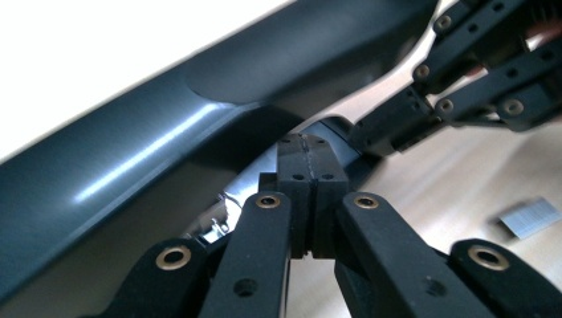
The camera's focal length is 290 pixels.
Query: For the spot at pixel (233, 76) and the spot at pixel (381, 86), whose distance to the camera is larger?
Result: The spot at pixel (381, 86)
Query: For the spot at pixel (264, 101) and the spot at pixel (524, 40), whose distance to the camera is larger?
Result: The spot at pixel (524, 40)
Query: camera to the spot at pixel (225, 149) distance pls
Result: Approx. 79 mm
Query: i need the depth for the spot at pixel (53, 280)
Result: Approx. 64 mm
